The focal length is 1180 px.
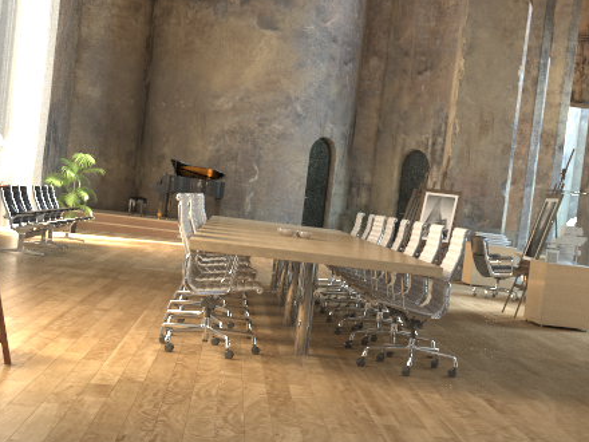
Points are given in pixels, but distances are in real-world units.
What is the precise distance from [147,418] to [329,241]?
15.5ft

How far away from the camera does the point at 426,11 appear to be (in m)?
27.9

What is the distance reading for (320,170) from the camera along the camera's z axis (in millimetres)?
27984

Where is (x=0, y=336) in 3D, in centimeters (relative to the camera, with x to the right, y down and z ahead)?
(-159, 64, 664)

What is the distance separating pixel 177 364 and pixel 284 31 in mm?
20422

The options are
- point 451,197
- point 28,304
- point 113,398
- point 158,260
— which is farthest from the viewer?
point 451,197

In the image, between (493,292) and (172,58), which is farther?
(172,58)

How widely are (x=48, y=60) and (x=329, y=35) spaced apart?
7.62 m

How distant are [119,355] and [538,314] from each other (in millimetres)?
6723

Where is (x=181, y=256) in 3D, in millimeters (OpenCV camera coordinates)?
(-1726, 561, 18584)

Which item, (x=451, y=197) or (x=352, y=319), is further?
(x=451, y=197)

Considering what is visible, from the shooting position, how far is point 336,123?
28.0m

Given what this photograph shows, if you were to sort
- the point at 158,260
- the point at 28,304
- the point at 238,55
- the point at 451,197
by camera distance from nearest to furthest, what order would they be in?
the point at 28,304 → the point at 158,260 → the point at 451,197 → the point at 238,55

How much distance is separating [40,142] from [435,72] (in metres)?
9.67

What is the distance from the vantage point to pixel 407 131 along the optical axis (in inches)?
1102

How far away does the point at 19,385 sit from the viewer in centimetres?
602

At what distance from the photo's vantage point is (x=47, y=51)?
72.1 feet

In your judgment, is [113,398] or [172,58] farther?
[172,58]

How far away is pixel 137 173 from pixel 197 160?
84.9 inches

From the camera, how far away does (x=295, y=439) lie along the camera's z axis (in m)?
5.32

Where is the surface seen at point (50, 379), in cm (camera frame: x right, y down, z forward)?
(-125, 83, 626)

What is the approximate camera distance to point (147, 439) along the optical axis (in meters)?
5.02

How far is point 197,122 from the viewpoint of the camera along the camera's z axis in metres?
27.2
